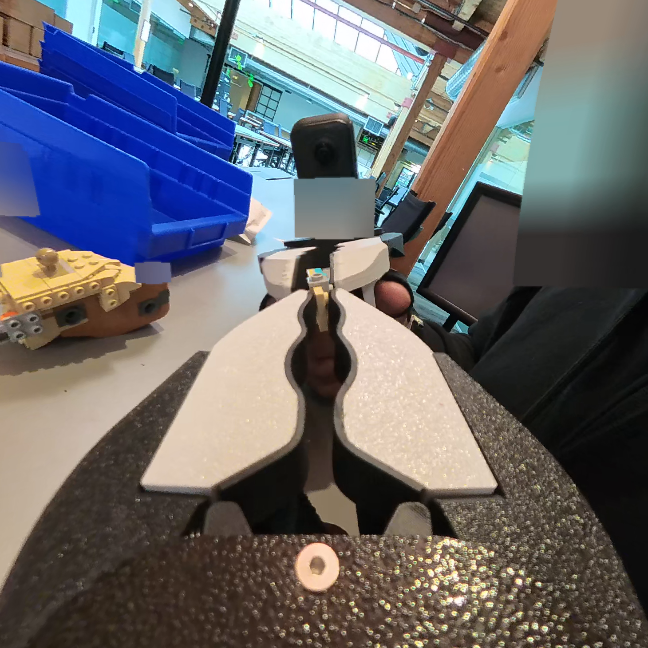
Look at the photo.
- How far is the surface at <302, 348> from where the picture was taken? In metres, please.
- It's about 0.101 m away.
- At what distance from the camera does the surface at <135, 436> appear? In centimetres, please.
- Maybe 7.1 cm.
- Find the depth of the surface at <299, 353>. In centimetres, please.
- Its depth is about 10.0 cm.
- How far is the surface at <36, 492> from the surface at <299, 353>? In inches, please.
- Straight line: 5.5 in.
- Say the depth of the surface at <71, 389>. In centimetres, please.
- Close to 20.0 cm.
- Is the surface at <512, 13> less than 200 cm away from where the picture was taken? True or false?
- True.
